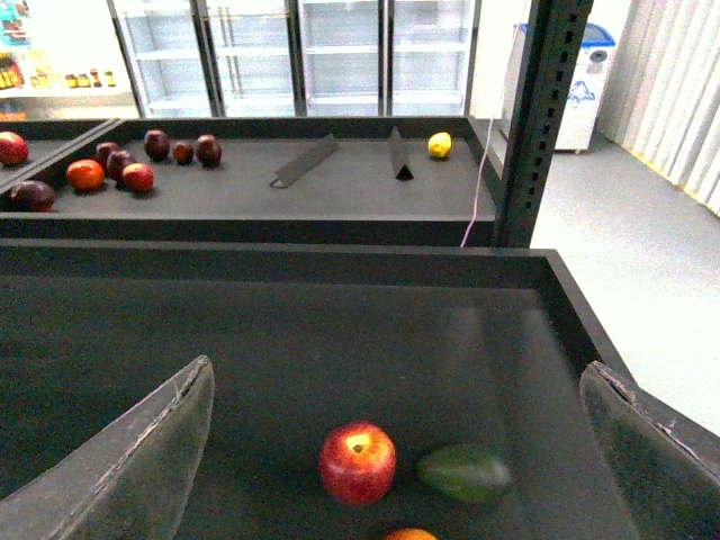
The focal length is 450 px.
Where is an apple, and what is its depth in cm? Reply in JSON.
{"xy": [357, 461], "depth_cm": 44.8}
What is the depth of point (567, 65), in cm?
61.7
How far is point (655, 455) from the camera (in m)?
0.078
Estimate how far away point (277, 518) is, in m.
0.464
